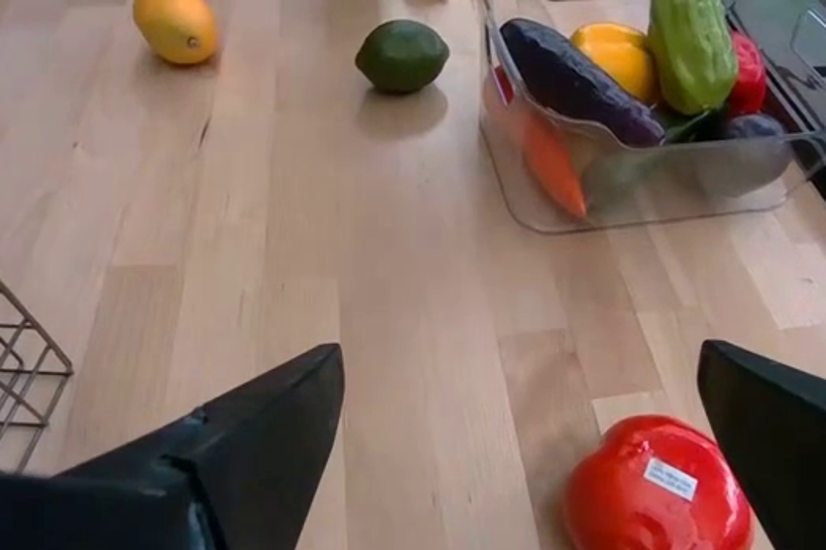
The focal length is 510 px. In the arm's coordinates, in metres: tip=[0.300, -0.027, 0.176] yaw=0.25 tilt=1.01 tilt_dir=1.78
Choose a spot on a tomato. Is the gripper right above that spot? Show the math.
Tomato: pixel (640, 522)
Where the gripper would land: (458, 539)
Error right in the picture ≈ 0.071 m
Error up in the picture ≈ -0.003 m
Picture right, in the arm's axes = (cos(yaw), sin(yaw)) = (cos(0.25), sin(0.25)) = (0.969, 0.247)
Picture up, in the arm's axes = (-sin(yaw), cos(yaw)) = (-0.247, 0.969)
Move = error right × picture right + error up × picture up = 0.071 × (0.969, 0.247) + (-0.003) × (-0.247, 0.969) = (0.070, 0.015) m
New position = tip + move = (0.300, -0.027) + (0.070, 0.015) = (0.370, -0.012) m
Length of the move = √(0.070² + 0.015²) = 0.072 m
Lined up (within 0.02 m)? 0.072 ≥ 0.02, so no
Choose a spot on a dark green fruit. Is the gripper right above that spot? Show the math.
Dark green fruit: pixel (401, 57)
Where the gripper would land: (458, 539)
Error right in the picture ≈ -0.054 m
Error up in the picture ≈ 0.332 m
Picture right, in the arm's axes = (cos(yaw), sin(yaw)) = (cos(0.25), sin(0.25)) = (0.969, 0.247)
Picture up, in the arm's axes = (-sin(yaw), cos(yaw)) = (-0.247, 0.969)
Move = error right × picture right + error up × picture up = -0.054 × (0.969, 0.247) + 0.332 × (-0.247, 0.969) = (-0.134, 0.308) m
New position = tip + move = (0.300, -0.027) + (-0.134, 0.308) = (0.166, 0.281) m
Length of the move = √((-0.134)² + 0.308²) = 0.336 m
Lined up (within 0.02 m)? 0.336 ≥ 0.02, so no
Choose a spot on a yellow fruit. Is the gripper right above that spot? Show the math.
Yellow fruit: pixel (177, 24)
Where the gripper would land: (458, 539)
Error right in the picture ≈ -0.232 m
Error up in the picture ≈ 0.353 m
Picture right, in the arm's axes = (cos(yaw), sin(yaw)) = (cos(0.25), sin(0.25)) = (0.969, 0.247)
Picture up, in the arm's axes = (-sin(yaw), cos(yaw)) = (-0.247, 0.969)
Move = error right × picture right + error up × picture up = -0.232 × (0.969, 0.247) + 0.353 × (-0.247, 0.969) = (-0.312, 0.285) m
New position = tip + move = (0.300, -0.027) + (-0.312, 0.285) = (-0.012, 0.258) m
Length of the move = √((-0.312)² + 0.285²) = 0.423 m
Lined up (within 0.02 m)? 0.423 ≥ 0.02, so no
